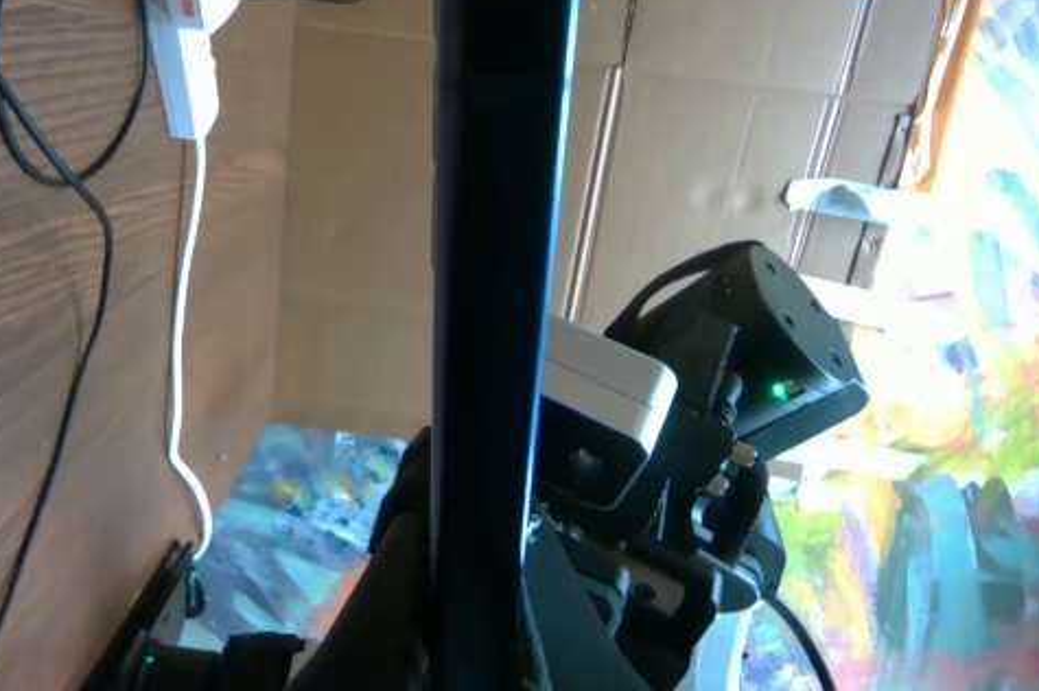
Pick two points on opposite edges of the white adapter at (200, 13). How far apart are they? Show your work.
Real size ≈ 6.4 cm
Endpoints: (147, 25), (235, 7)
Size in pixels = √((235 - 147)² + (25 - 7)²) = 90 px
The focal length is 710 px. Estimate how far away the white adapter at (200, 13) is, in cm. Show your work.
Depth = focal length × real size / size in pixels = 710 × 6.4 / 90 = 50.5 cm
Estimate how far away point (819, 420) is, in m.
0.251
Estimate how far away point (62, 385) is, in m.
0.456
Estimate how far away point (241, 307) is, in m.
0.858
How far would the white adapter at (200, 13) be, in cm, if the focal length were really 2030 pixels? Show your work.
Depth = focal length × real size / size in pixels = 2030 × 6.4 / 90 = 144.4 cm
